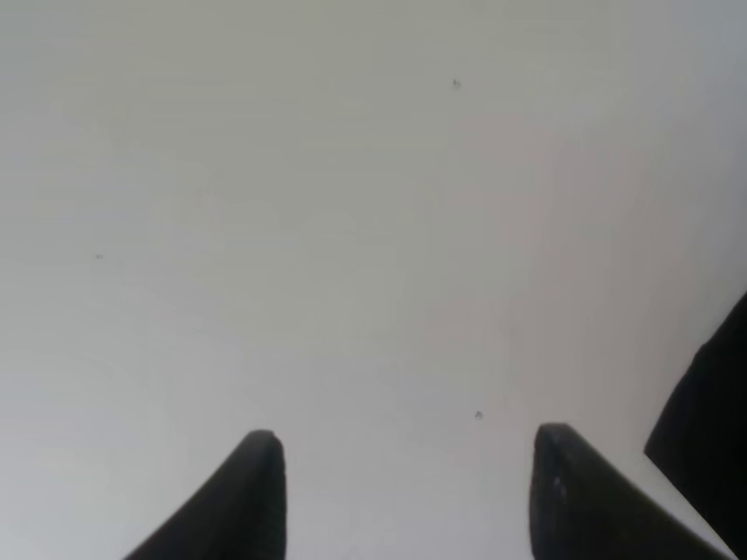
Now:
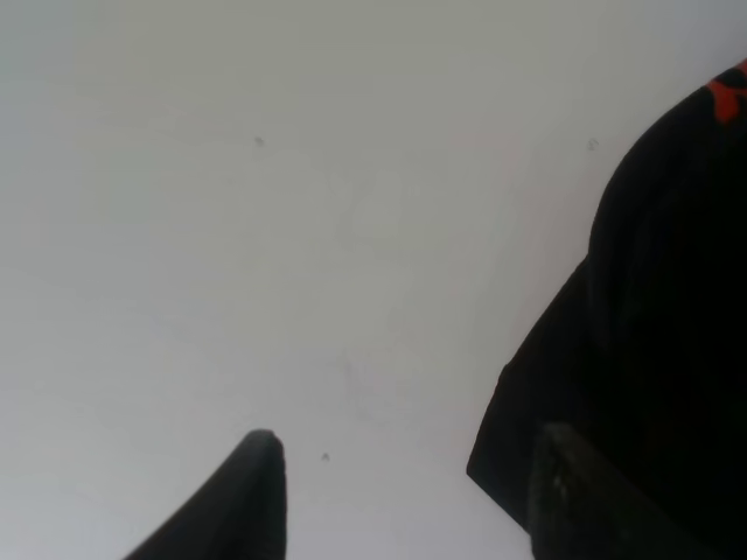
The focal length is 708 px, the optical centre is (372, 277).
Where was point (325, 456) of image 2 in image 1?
[478, 414]
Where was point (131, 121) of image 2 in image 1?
[321, 47]
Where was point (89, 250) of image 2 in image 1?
[263, 172]
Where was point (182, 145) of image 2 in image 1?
[371, 79]
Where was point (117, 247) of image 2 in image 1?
[292, 174]
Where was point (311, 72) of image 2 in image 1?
[515, 22]
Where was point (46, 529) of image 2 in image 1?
[187, 441]
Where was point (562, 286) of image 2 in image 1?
out of view
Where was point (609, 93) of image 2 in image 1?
out of view
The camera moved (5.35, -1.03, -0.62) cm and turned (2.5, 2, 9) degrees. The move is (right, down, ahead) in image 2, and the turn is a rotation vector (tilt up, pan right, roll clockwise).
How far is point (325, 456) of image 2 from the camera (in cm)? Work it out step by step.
Same point in image 1: (478, 414)
Lens distortion: small
Without the rotation = (478, 414) rotated by (-2.5, -2, -9) degrees = (476, 429)
Parallax in x = 476 - 325 = 151 px
Pixels from centre = 476 - 372 = 104 px
Depth = (focal length · move right - pixels from centre · move ahead) / parallax = (708 · 5.35 - 104 · (-0.62)) / 151 = (3787.8 - (-64.48)) / 151 = 3852.28 / 151 = 25.5 cm
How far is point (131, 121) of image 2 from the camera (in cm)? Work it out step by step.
Same point in image 1: (321, 47)
Lens distortion: small
Without the rotation = (321, 47) rotated by (-2.5, -2, -9) degrees = (264, 92)
Parallax in x = 264 - 131 = 133 px
Pixels from centre = 264 - 372 = -108 px
Depth = (focal length · move right - pixels from centre · move ahead) / parallax = (708 · 5.35 - (-108) · (-0.62)) / 133 = (3787.8 - 66.96) / 133 = 3720.84 / 133 = 28.0 cm
